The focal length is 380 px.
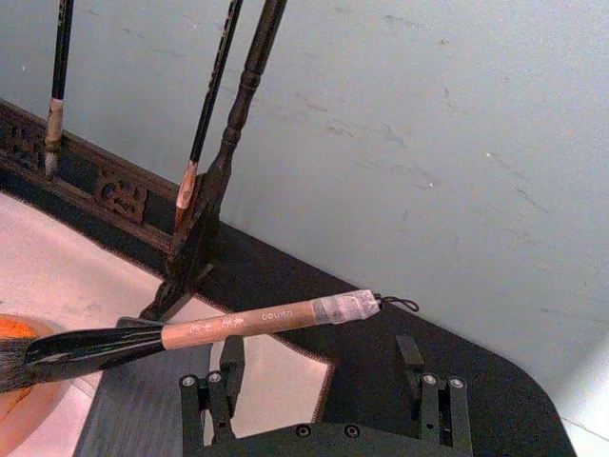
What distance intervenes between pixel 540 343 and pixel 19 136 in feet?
1.891

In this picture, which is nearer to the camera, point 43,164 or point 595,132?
point 43,164

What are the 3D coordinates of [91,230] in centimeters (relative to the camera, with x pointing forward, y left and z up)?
(36.8, 20.8, -0.2)

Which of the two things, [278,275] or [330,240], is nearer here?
[278,275]

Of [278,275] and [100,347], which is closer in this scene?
[100,347]

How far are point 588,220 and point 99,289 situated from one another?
1.553ft

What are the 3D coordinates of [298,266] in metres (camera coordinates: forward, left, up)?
(0.462, 0.005, -0.046)

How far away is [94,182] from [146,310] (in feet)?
0.407

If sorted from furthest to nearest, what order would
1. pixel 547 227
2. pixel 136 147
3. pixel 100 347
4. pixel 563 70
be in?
pixel 136 147 > pixel 547 227 > pixel 563 70 > pixel 100 347

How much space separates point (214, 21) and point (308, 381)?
38.4cm

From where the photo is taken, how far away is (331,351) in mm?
352

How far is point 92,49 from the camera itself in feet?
1.523

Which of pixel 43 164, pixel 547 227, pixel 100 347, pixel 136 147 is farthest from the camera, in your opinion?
pixel 136 147

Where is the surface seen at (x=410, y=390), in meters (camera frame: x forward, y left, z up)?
(0.140, -0.041, -0.061)

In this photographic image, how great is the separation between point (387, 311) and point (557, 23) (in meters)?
0.327

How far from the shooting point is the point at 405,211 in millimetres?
428

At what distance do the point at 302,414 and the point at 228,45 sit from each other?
0.865 ft

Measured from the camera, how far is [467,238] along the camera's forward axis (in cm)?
41.9

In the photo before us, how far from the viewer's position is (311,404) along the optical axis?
29.1 centimetres

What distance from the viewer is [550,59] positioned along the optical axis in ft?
1.117

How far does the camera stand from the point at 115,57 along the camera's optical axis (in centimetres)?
46.0

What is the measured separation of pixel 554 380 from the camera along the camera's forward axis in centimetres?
44.9

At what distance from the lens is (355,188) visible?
434mm
